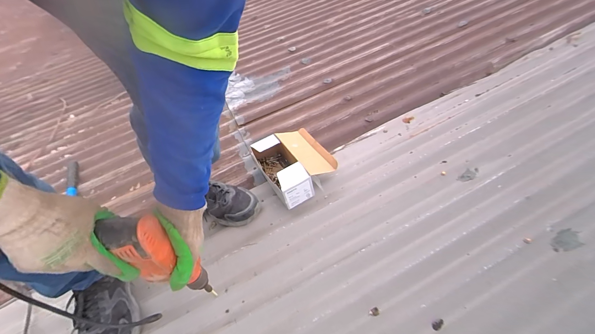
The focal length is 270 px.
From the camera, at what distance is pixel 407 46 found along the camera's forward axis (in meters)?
1.27

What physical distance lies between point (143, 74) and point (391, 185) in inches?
25.08

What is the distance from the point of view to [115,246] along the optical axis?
1.187 ft

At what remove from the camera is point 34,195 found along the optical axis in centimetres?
30.8

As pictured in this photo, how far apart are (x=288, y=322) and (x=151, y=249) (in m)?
0.32

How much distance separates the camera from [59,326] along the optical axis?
2.184 feet

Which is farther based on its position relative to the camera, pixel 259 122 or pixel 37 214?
pixel 259 122

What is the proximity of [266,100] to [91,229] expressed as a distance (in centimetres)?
87.7

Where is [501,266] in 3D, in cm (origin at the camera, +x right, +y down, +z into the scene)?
(41.9, 20.5, 55.6)

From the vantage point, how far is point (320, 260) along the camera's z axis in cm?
62.7

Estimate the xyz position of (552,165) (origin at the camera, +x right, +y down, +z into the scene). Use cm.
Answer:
(67.3, -0.4, 71.2)

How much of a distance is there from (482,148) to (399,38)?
2.907ft

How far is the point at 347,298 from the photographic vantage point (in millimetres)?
564

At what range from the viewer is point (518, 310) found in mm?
506

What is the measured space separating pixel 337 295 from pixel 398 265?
14.6cm

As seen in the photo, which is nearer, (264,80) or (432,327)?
(432,327)

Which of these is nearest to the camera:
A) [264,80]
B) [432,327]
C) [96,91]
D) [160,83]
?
[160,83]

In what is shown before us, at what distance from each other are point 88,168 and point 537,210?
1.43m

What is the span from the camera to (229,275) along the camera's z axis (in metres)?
0.65

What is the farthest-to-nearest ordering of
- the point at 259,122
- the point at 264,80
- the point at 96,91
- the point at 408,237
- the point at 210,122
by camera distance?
the point at 96,91
the point at 264,80
the point at 259,122
the point at 408,237
the point at 210,122

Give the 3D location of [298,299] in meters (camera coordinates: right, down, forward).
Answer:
(0.003, 0.279, 0.569)

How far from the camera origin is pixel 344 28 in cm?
152.9

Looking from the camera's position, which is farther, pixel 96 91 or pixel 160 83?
pixel 96 91
